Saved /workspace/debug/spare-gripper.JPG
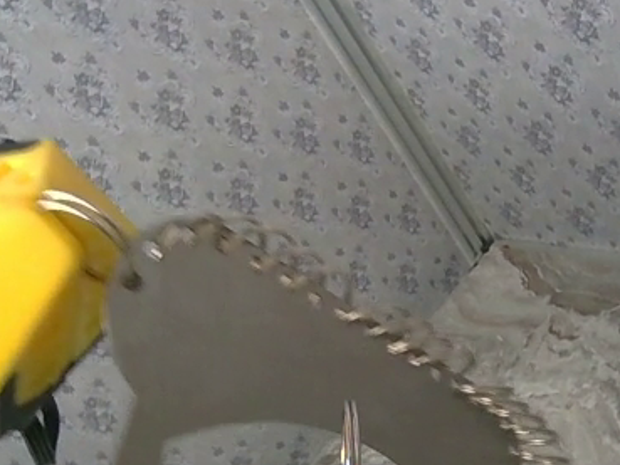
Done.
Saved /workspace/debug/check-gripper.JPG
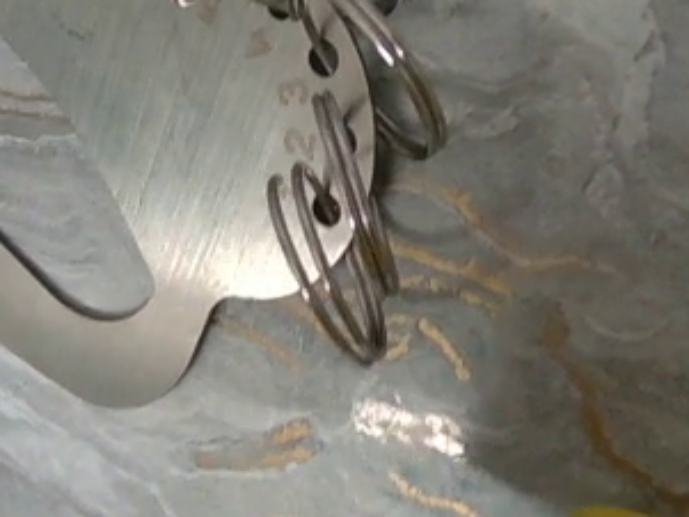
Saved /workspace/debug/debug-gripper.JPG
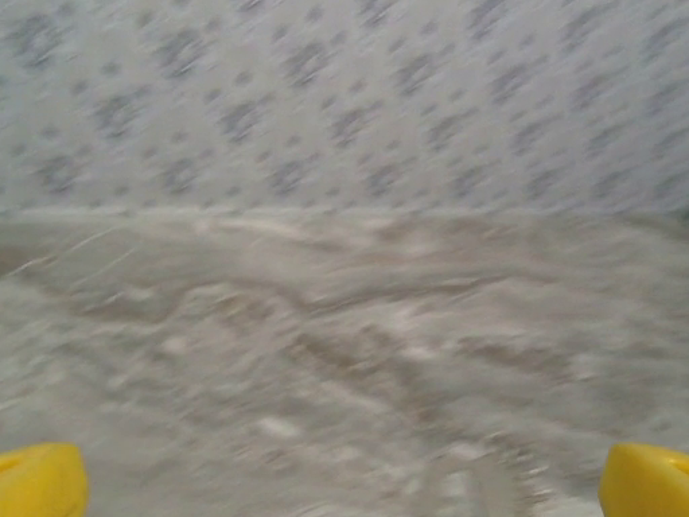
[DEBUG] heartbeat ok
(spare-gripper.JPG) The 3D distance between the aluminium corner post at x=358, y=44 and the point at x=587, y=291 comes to 41.5 centimeters.
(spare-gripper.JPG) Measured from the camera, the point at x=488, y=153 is 83.7 centimeters away.
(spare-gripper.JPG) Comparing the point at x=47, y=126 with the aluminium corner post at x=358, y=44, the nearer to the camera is the point at x=47, y=126.
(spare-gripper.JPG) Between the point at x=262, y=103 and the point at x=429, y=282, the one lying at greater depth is the point at x=429, y=282.
